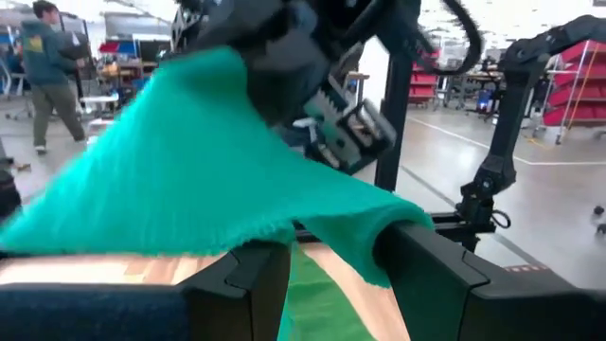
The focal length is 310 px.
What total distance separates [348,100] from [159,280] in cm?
48.5

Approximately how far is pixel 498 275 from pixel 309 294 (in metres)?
0.463

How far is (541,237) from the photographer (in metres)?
2.256

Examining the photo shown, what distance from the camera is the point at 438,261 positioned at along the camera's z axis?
2.69 inches

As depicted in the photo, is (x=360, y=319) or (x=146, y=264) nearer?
(x=360, y=319)

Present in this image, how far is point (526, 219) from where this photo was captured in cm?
251.1

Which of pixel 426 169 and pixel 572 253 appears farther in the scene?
pixel 426 169

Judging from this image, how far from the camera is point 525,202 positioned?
9.294ft

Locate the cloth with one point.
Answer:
[190,161]

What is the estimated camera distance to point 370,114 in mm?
180

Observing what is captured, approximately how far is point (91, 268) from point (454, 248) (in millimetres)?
641

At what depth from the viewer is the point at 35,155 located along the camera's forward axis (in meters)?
3.273

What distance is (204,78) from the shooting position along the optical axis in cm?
12.6

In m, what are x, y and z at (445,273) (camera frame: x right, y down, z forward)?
(0.030, 0.021, 0.065)

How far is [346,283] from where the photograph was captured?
0.527m

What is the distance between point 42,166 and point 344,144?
387.3 centimetres

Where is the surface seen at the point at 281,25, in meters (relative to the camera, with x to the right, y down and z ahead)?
(-0.013, -0.084, 0.174)

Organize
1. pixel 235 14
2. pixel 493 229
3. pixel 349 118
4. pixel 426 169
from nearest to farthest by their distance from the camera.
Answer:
1. pixel 235 14
2. pixel 349 118
3. pixel 493 229
4. pixel 426 169
